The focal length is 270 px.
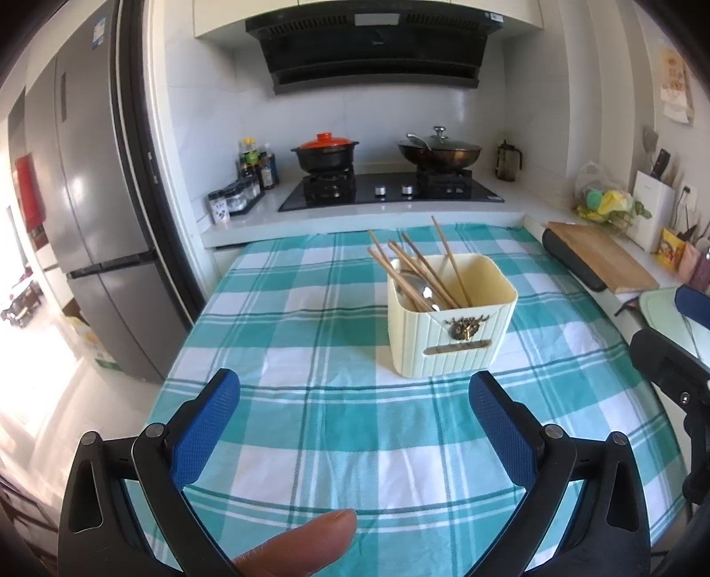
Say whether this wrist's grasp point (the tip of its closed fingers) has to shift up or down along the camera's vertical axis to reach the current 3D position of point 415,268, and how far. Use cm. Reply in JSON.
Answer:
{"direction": "up", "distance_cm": 7.1}

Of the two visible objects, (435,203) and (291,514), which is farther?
(435,203)

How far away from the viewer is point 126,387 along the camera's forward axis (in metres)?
1.214

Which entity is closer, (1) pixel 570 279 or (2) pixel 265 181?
(1) pixel 570 279

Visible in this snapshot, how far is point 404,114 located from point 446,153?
439mm

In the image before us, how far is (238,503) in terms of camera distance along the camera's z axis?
0.232 metres

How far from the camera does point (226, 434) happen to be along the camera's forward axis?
0.312 metres

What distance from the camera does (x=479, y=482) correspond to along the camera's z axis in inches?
9.27

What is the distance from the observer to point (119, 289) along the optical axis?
0.837m

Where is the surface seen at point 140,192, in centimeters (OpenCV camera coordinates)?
(-63.4, -30.3, 59.8)

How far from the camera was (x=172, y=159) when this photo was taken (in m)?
0.586

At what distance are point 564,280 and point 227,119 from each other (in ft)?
4.284

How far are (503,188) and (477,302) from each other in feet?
2.649

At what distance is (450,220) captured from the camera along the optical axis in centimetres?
74.3

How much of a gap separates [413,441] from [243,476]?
0.216 m

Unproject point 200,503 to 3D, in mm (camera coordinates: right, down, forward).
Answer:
(-188, 259, 224)

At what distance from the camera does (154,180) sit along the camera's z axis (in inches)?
22.84

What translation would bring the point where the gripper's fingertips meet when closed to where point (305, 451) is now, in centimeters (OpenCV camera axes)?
(-5.8, 15.9, 16.5)

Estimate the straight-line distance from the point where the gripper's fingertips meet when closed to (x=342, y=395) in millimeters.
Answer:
254

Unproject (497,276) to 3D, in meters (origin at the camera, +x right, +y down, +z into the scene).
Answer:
(0.207, -0.025, 0.354)

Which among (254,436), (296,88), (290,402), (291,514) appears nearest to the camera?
(291,514)

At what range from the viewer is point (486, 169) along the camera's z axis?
45.35 inches

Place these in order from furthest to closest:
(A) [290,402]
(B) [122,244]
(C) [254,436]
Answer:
1. (B) [122,244]
2. (A) [290,402]
3. (C) [254,436]

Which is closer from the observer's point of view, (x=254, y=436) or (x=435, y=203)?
(x=254, y=436)

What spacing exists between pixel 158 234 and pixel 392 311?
2.491ft

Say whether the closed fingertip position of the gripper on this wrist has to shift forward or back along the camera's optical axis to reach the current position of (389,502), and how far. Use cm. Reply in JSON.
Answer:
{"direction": "forward", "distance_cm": 10.4}

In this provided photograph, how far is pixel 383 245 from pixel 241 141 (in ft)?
2.902
